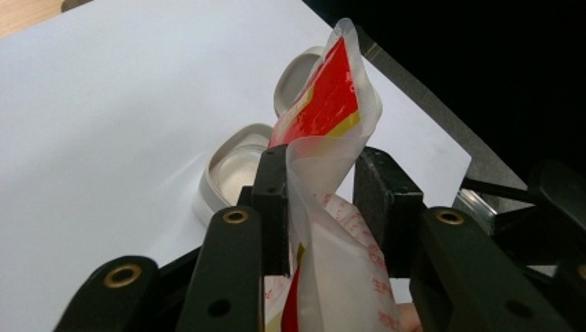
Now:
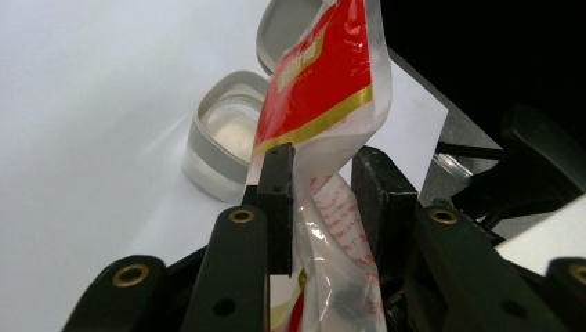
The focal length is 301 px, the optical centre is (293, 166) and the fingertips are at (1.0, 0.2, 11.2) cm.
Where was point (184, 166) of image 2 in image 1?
[195, 205]
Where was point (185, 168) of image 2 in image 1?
[196, 207]
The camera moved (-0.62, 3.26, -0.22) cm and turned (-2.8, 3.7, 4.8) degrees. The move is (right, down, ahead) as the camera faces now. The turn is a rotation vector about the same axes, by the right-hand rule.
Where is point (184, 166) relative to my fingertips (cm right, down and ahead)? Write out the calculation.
In image 1: (195, 205)
Lens distortion: small
With the camera's turn undone = (195, 205) rotated by (2.8, -3.7, -4.8) degrees = (177, 200)
Parallax in y = 200 − 166 = 34 px
Pixels from centre = 200 − 166 = 34 px
Depth = (focal length × move down − pixels from centre × move ahead) ÷ parallax = (301 × 3.26 − 34 × (-0.22)) ÷ 34 = (981.26 − (-7.48)) ÷ 34 = 988.74 ÷ 34 = 29.1 cm
Right of the camera = (x − centre x) × depth ÷ focal length = (184 − 293) × 29.1 ÷ 301 = -10.5 cm
Down from the camera = (y − centre y) × depth ÷ focal length = (166 − 166) × 29.1 ÷ 301 = 0.0 cm
Offset = (right, down, depth) − fingertips = (-10.5, 0.0, 29.1) − (1.0, 0.2, 11.2) = (-11.5, -0.2, 17.9) cm
Would the fingertips close on that exact spot? no
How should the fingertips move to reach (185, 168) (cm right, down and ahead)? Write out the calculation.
In image 1: (196, 207)
Lens distortion: small
With the camera's turn undone = (196, 207) rotated by (2.8, -3.7, -4.8) degrees = (178, 202)
Parallax in y = 202 − 168 = 34 px
Pixels from centre = 202 − 166 = 36 px
Depth = (focal length × move down − pixels from centre × move ahead) ÷ parallax = (301 × 3.26 − 36 × (-0.22)) ÷ 34 = (981.26 − (-7.92)) ÷ 34 = 989.18 ÷ 34 = 29.1 cm
Right of the camera = (x − centre x) × depth ÷ focal length = (185 − 293) × 29.1 ÷ 301 = -10.4 cm
Down from the camera = (y − centre y) × depth ÷ focal length = (168 − 166) × 29.1 ÷ 301 = 0.2 cm
Offset = (right, down, depth) − fingertips = (-10.4, 0.2, 29.1) − (1.0, 0.2, 11.2) = (-11.4, 0.0, 17.9) cm
Would the fingertips close on that exact spot? no
